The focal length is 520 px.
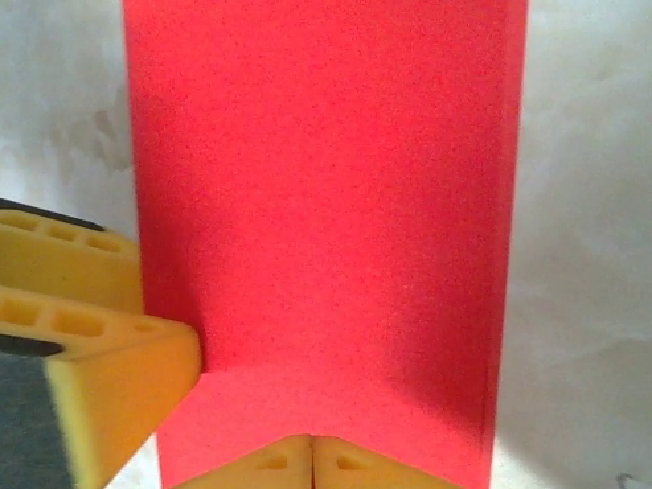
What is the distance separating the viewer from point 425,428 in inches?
4.15

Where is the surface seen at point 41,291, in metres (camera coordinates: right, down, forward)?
(-0.080, 0.013, 0.141)

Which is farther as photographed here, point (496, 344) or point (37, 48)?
point (37, 48)

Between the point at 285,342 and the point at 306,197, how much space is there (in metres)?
0.04

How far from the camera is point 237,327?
129 mm

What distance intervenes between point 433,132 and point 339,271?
0.114 ft

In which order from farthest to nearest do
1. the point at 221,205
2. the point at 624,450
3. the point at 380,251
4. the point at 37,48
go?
the point at 37,48 → the point at 221,205 → the point at 380,251 → the point at 624,450

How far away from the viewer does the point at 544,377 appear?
0.09 meters

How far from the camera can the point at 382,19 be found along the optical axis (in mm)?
100

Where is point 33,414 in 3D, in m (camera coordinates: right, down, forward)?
(-0.055, 0.032, 0.094)

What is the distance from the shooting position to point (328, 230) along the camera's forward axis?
112mm

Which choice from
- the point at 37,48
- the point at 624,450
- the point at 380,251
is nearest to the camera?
the point at 624,450

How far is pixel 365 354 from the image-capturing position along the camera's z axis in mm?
111

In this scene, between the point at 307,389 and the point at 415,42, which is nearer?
the point at 415,42

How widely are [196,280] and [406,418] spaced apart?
6.3 cm

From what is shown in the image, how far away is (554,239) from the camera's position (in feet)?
0.29

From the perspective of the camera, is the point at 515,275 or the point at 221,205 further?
the point at 221,205

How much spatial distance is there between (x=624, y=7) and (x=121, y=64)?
13.7cm

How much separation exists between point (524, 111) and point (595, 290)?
0.102 feet

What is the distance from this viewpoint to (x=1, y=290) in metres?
0.11

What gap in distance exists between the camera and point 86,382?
0.316ft

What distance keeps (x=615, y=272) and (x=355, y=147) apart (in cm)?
5.2

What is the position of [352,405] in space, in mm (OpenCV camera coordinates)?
(6, 36, 114)
